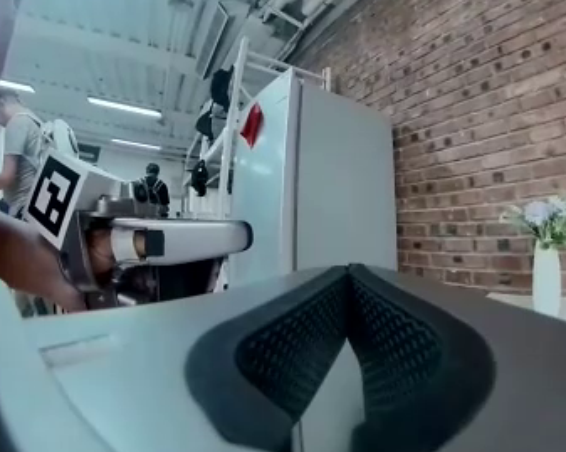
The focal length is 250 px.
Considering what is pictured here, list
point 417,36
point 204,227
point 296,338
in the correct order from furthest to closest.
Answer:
point 417,36 > point 204,227 > point 296,338

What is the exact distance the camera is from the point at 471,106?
70.8cm

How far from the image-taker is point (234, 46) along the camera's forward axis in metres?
2.092

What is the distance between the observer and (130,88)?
3.746 meters

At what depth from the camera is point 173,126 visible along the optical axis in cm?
509.8

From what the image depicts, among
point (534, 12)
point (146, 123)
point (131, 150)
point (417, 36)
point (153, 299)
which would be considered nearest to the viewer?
point (153, 299)

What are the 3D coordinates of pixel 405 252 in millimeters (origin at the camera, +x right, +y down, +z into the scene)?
(528, 142, 1067)

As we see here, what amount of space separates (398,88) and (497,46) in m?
0.523

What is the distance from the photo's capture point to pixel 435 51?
2.623 feet

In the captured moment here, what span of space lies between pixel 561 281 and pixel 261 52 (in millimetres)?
2715

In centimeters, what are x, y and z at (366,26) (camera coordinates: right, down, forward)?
(47.6, -123.0, 119.6)

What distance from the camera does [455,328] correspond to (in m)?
0.067

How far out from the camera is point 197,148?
3.372m

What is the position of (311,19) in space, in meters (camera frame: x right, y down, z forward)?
(0.138, -1.532, 1.505)

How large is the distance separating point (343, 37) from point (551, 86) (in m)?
1.434

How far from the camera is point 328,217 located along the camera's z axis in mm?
856

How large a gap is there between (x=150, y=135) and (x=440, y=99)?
612.4 cm

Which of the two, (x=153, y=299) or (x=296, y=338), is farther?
(x=153, y=299)

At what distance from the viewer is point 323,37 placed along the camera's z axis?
1.660m

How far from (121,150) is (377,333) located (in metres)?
6.937

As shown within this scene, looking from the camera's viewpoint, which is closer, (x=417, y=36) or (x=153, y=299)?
(x=153, y=299)

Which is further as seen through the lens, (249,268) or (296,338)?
(249,268)

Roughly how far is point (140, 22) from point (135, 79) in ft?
4.838
